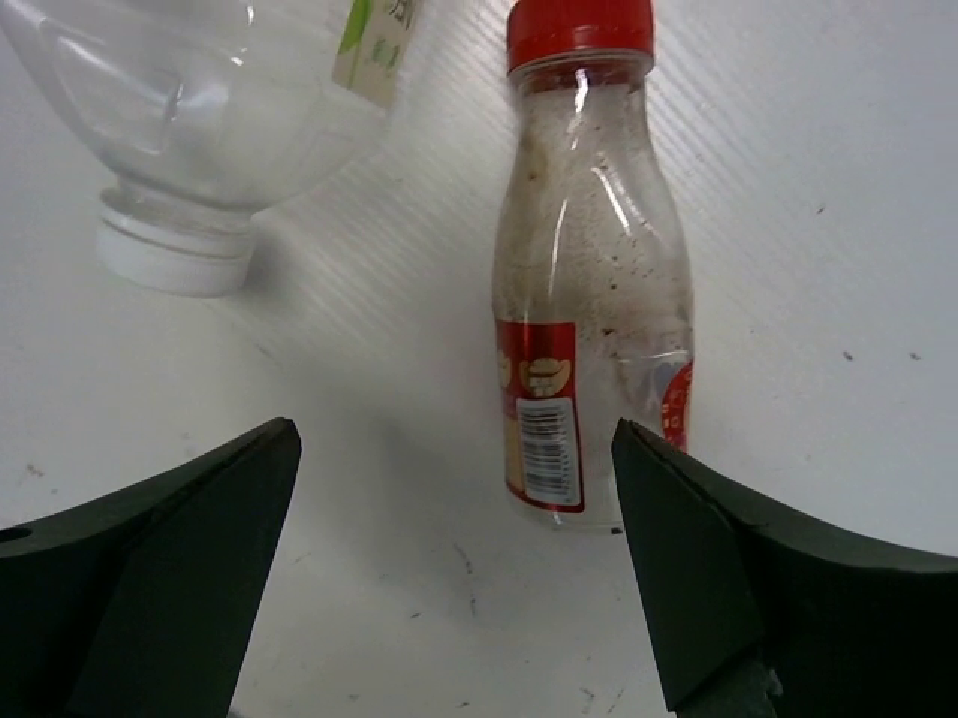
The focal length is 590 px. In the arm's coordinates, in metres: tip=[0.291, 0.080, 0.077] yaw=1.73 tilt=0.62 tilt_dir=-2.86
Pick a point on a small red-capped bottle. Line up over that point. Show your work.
Small red-capped bottle: at (592, 269)
Where the gripper would land: (477, 364)
Error right in the image ≈ 0.035 m
Error up in the image ≈ 0.039 m
Image right, in the arm's axes = (cos(yaw), sin(yaw)) = (cos(1.73), sin(1.73)) = (-0.159, 0.987)
Image up, in the arm's axes = (-sin(yaw), cos(yaw)) = (-0.987, -0.159)
Move = error right × image right + error up × image up = 0.035 × (-0.159, 0.987) + 0.039 × (-0.987, -0.159) = (-0.044, 0.028) m
Target = tip + move = (0.291, 0.080) + (-0.044, 0.028) = (0.247, 0.108) m
Distance to move = √((-0.044)² + 0.028²) = 0.052 m
Lined up to begin with (within 0.02 m)? 0.052 ≥ 0.02, so no
